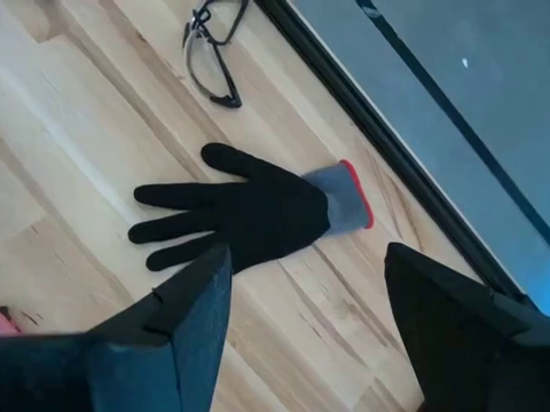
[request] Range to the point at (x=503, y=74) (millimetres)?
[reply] I'd say 1847 millimetres.
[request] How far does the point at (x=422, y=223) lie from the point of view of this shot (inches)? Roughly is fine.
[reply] I'd say 18 inches.
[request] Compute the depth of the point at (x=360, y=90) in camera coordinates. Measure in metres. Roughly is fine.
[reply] Depth: 0.45 metres.
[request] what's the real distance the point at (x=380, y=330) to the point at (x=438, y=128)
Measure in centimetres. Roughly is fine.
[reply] About 146 centimetres, straight-line.
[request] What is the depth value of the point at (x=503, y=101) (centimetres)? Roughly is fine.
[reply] 181 centimetres or so.
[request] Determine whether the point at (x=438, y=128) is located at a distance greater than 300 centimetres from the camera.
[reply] no
